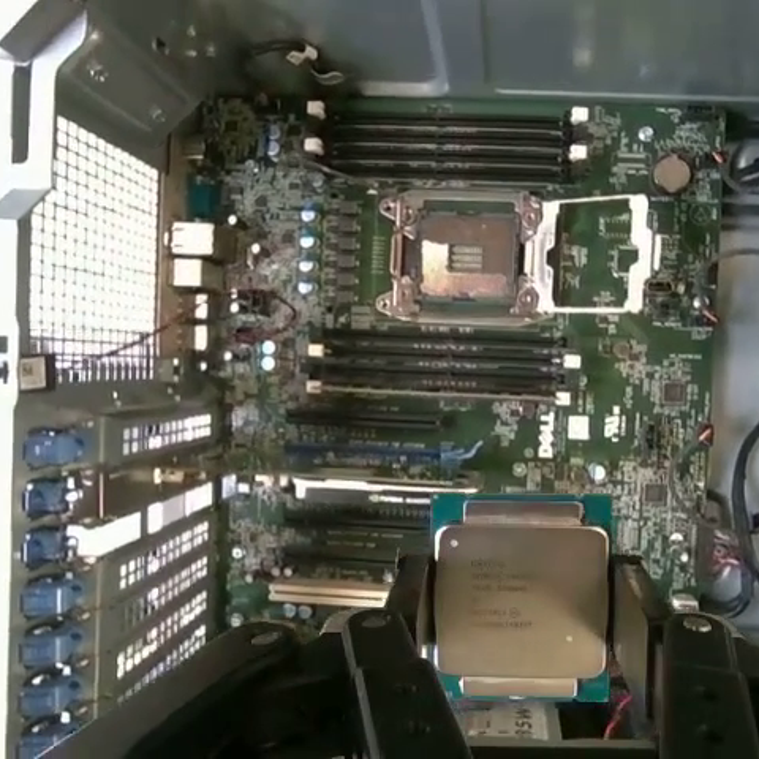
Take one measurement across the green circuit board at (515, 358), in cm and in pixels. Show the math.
Real size ≈ 27.9 cm
Opposite edges: (225, 358), (710, 358)
Size in the image = 710 − 225 = 485 px
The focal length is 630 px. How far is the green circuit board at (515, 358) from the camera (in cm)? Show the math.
Depth = focal length × real size ÷ size in the image = 630 × 27.9 ÷ 485 = 36.2 cm
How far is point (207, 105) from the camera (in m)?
0.36
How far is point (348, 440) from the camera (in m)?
0.37
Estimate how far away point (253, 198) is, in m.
0.36
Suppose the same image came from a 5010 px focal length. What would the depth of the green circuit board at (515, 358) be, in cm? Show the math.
Depth = focal length × real size ÷ size in the image = 5010 × 27.9 ÷ 485 = 288.2 cm
